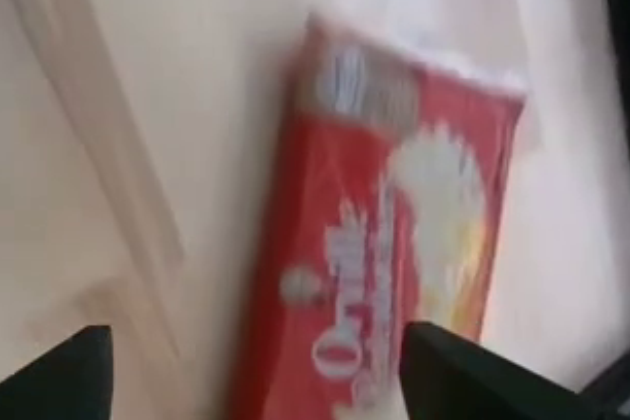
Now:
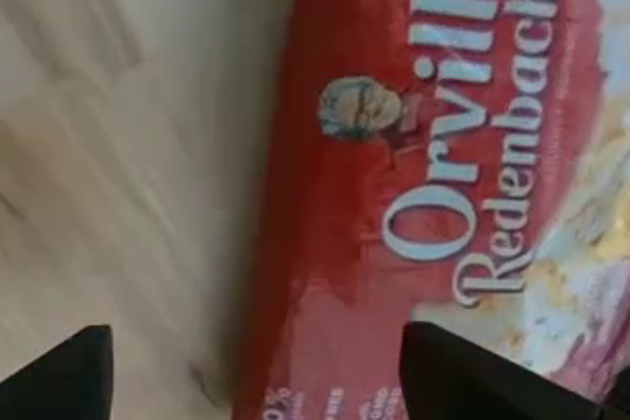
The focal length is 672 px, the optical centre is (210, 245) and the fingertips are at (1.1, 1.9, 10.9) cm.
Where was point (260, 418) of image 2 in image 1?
out of view
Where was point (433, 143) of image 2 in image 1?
[337, 308]
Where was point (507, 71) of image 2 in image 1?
[373, 272]
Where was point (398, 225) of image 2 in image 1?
[320, 354]
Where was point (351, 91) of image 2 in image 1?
[296, 274]
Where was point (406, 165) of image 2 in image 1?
[324, 319]
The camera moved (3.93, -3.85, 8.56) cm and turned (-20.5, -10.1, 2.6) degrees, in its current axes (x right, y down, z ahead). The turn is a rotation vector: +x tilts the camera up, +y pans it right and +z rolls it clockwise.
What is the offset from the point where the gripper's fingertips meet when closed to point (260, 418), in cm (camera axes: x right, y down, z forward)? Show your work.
In image 1: out of view, so can't triangulate
Depth by eye ~ 14.0 cm
Right of the camera = (x - centre x) * depth / focal length = (260 - 210) * 14.0 / 672 = 1.0 cm
Down from the camera = (y - centre y) * depth / focal length = (418 - 245) * 14.0 / 672 = 3.6 cm
Offset = (right, down, depth) - fingertips = (1.0, 3.6, 14.0) - (1.1, 1.9, 10.9) = (-0.1, 1.7, 3.1) cm
Would closing now pinch that exact spot? no
